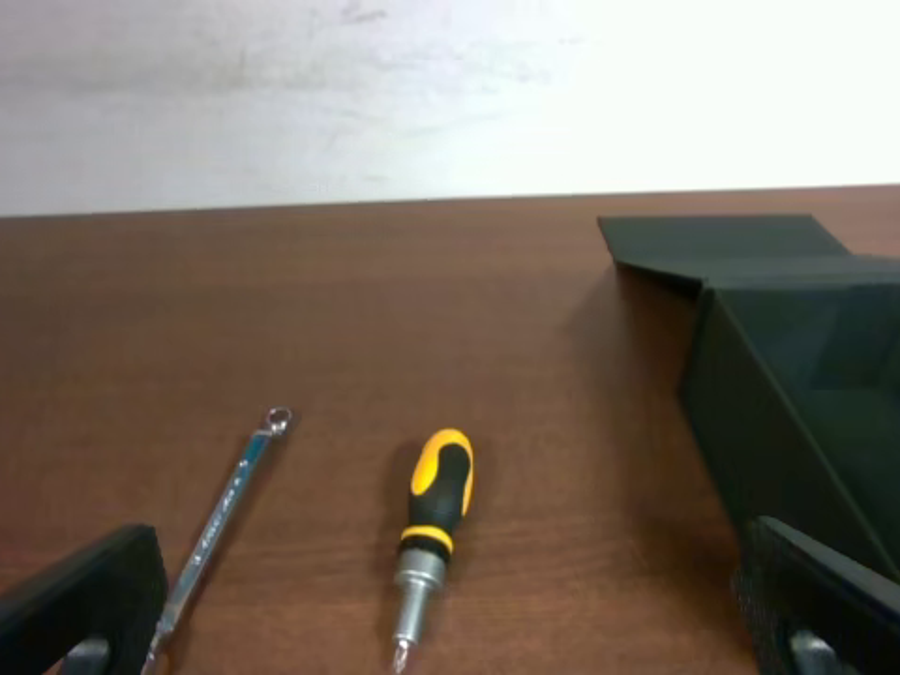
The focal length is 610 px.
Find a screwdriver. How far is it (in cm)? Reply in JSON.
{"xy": [441, 480], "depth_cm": 29.2}
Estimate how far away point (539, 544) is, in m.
0.297
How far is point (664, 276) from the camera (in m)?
0.482
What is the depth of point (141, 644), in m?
0.089
